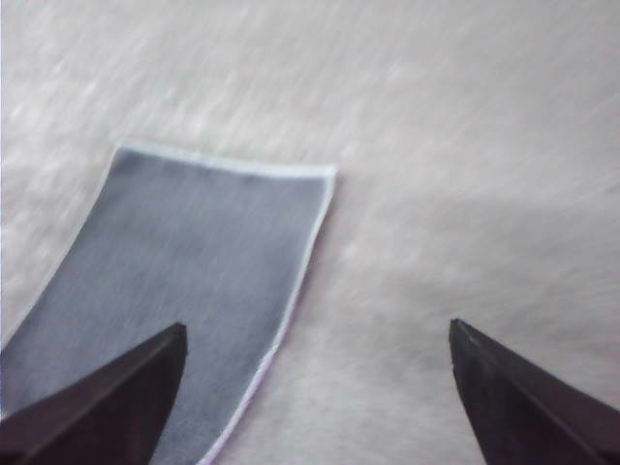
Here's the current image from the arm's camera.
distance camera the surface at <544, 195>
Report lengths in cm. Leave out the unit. 29.4
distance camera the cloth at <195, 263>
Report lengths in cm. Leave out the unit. 34.3
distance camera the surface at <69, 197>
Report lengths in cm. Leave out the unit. 42.3
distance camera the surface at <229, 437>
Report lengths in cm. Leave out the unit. 27.4
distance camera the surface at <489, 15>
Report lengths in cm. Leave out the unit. 38.7
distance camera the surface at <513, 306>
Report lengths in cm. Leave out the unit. 26.5
